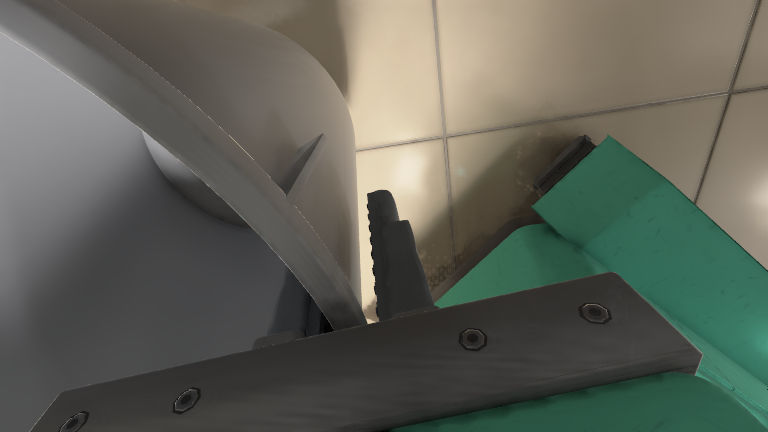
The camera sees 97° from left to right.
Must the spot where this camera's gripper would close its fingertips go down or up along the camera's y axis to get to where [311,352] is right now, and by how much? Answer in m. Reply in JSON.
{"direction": "down", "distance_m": 0.025}

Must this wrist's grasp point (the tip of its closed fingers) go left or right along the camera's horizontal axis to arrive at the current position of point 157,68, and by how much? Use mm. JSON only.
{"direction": "left", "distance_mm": 39}

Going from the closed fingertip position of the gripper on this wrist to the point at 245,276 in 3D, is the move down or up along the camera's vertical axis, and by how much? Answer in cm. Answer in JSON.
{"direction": "down", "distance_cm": 5.8}

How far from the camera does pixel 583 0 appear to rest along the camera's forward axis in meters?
0.362

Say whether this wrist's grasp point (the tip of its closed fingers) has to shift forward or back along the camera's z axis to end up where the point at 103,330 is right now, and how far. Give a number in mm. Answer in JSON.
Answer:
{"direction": "forward", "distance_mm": 103}

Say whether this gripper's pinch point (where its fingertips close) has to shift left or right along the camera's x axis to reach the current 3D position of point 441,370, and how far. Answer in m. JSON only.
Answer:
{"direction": "right", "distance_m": 0.022}

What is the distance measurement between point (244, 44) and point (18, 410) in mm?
255

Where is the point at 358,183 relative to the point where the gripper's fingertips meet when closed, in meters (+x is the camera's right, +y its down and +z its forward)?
(-0.023, -0.045, 0.326)

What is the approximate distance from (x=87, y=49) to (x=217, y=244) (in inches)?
12.94

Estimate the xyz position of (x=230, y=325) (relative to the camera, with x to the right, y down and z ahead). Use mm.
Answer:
(-128, 92, 286)

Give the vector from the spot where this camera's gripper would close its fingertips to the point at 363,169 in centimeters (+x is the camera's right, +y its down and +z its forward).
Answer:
(-1.5, -6.3, 31.5)

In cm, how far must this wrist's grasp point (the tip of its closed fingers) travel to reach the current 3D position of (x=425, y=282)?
6.8

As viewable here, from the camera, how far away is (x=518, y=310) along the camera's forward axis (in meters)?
0.061

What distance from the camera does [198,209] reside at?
37.0 centimetres

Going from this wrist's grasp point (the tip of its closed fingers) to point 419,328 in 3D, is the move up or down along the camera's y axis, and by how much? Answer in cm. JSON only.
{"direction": "down", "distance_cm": 2.0}

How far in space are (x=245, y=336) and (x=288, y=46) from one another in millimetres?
223

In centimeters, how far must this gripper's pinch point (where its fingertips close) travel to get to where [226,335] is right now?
19.7

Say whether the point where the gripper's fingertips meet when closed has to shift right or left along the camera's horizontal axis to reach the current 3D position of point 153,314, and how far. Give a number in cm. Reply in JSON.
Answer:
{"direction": "left", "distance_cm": 17.6}

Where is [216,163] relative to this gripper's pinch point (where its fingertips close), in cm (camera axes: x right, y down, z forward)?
(-1.8, -1.0, -8.9)

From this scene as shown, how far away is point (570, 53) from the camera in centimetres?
38.8
